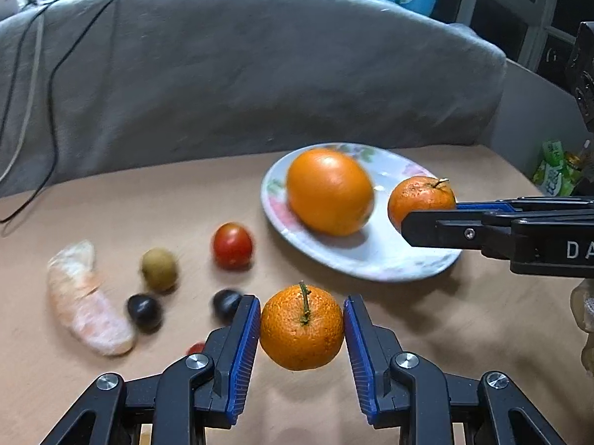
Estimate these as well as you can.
Trimming the picture from its right side, which would disappear sooner: the orange @ (330, 191) or the tomato @ (232, 245)?

the orange

Name the side of the brown round fruit @ (158, 269) where the small mandarin @ (301, 327) is, left or right.

right

If the two were slid sideways, each keeping its distance from the camera, until they overlapped in the picture, which of the tomato @ (232, 245) or the small mandarin @ (301, 327) would be partly hidden?

the tomato

Looking from the camera, where would a wedge on the orange @ (330, 191) stop it from drifting sideways into the brown round fruit @ (158, 269), right or left?

left

If the arm's fingers were set just wide enough for the orange @ (330, 191), would they be too narrow for the tomato @ (232, 245)?

no

